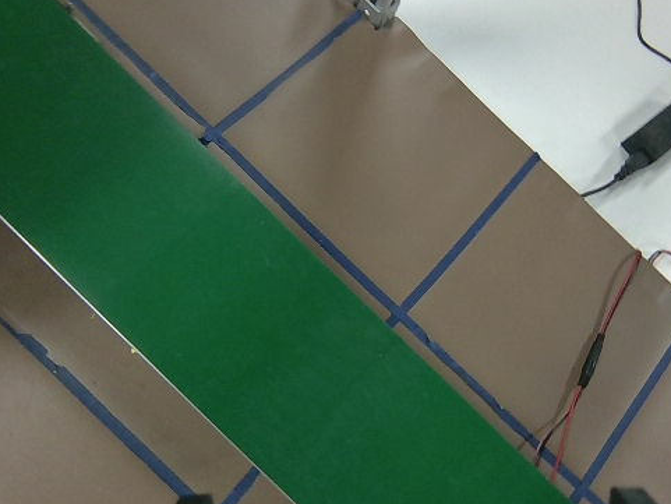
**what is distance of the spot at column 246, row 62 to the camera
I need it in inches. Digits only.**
25.2

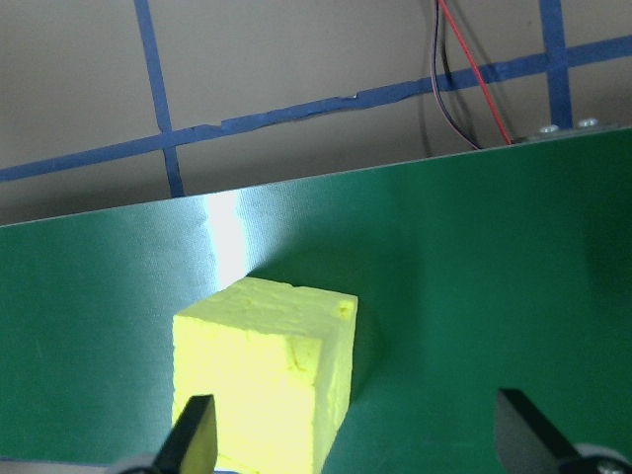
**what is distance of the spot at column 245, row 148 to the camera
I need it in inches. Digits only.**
11.4

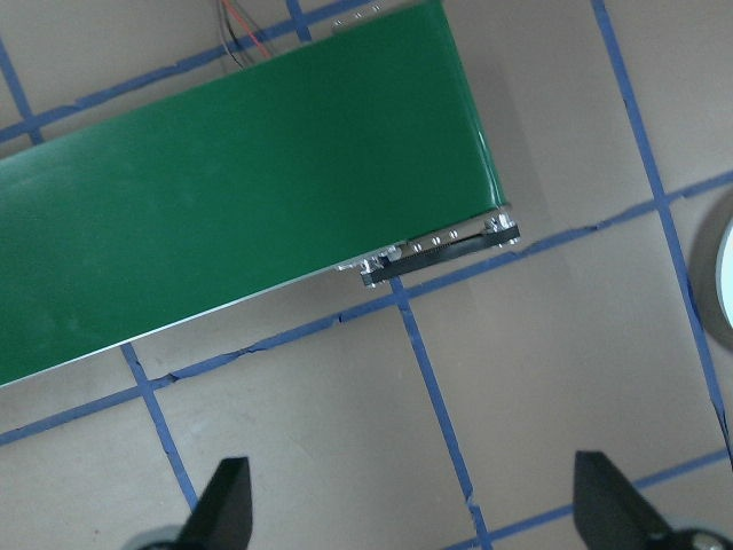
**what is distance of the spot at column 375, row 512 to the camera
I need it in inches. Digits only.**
19.2

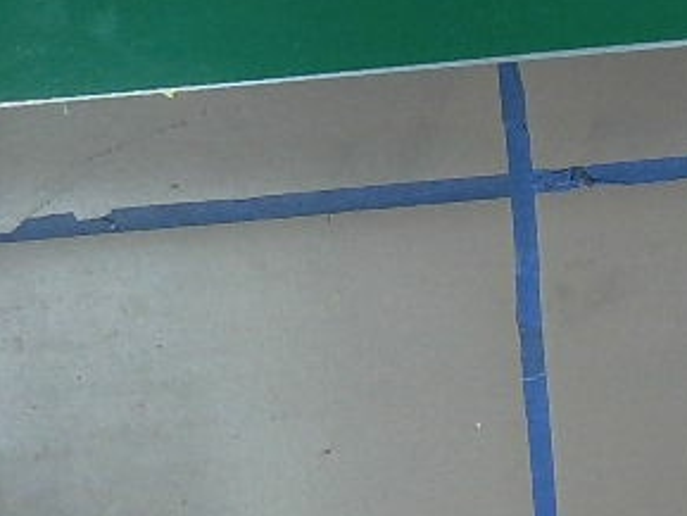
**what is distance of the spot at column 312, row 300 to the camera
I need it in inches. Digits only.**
18.9

